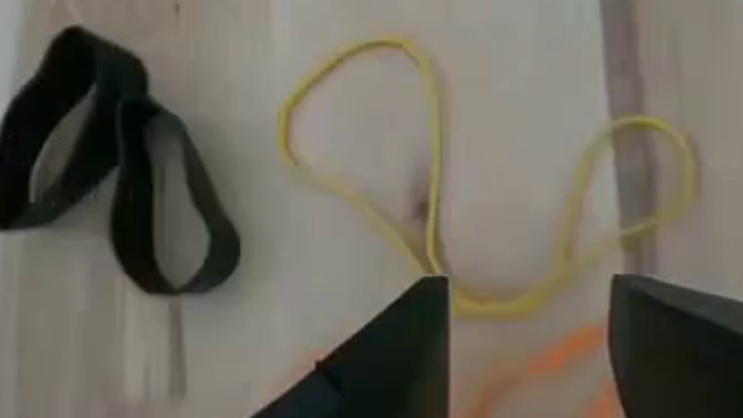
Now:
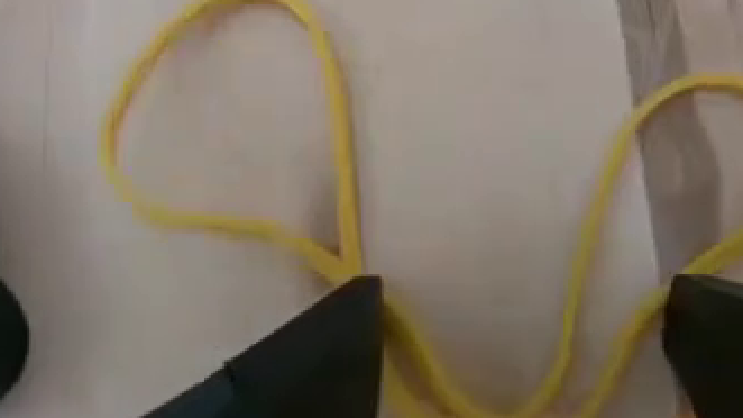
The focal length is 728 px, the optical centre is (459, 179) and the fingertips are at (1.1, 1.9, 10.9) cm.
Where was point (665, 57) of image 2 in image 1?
[631, 92]
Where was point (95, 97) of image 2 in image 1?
[277, 101]
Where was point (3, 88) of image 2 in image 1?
[220, 94]
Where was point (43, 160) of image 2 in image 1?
[245, 139]
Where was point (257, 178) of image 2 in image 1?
[379, 157]
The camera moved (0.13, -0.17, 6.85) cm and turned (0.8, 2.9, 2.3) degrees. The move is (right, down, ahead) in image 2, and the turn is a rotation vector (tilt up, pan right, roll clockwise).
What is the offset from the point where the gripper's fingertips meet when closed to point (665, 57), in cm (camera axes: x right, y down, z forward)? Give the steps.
Match in image 1: (631, 92)
Lens distortion: small
With the camera's turn undone = (631, 92) rotated by (-0.8, -2.9, -2.3) degrees = (589, 97)
Shift in x = 589 − 665 = -76 px
Pixels from centre = 589 − 459 = 130 px
Depth = (focal length × move right − pixels from centre × move ahead) ÷ shift = (728 × 0.13 − 130 × 6.85) ÷ (-76) = (94.64 − 890.5) ÷ (-76) = -795.86 ÷ (-76) = 10.5 cm
Right of the camera = (x − centre x) × depth ÷ focal length = (665 − 459) × 10.5 ÷ 728 = 3.0 cm
Down from the camera = (y − centre y) × depth ÷ focal length = (57 − 179) × 10.5 ÷ 728 = -1.8 cm
Offset = (right, down, depth) − fingertips = (3.0, -1.8, 10.5) − (1.1, 1.9, 10.9) = (1.9, -3.7, -0.4) cm
Between the fingers? no
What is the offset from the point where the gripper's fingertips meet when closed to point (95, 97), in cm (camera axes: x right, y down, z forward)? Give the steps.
Match in image 1: (277, 101)
Lens distortion: small
With the camera's turn undone = (277, 101) rotated by (-0.8, -2.9, -2.3) degrees = (235, 118)
Shift in x = 235 − 95 = 140 px
Pixels from centre = 235 − 459 = -224 px
Depth = (focal length × move right − pixels from centre × move ahead) ÷ shift = (728 × 0.13 − (-224) × 6.85) ÷ 140 = (94.64 − (-1534.4)) ÷ 140 = 1629.04 ÷ 140 = 11.6 cm
Right of the camera = (x − centre x) × depth ÷ focal length = (95 − 459) × 11.6 ÷ 728 = -5.8 cm
Down from the camera = (y − centre y) × depth ÷ focal length = (97 − 179) × 11.6 ÷ 728 = -1.3 cm
Offset = (right, down, depth) − fingertips = (-5.8, -1.3, 11.6) − (1.1, 1.9, 10.9) = (-6.9, -3.2, 0.7) cm
Between the fingers? no
